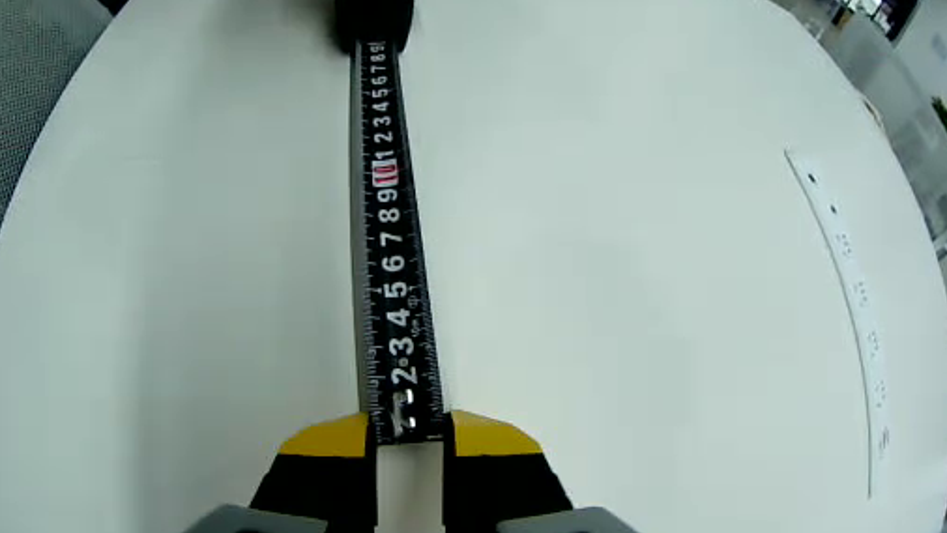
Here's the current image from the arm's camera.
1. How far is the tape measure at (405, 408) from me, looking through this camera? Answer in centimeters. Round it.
That's 12 centimeters.
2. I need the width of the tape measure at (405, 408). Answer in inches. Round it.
I'd estimate 1 inch.
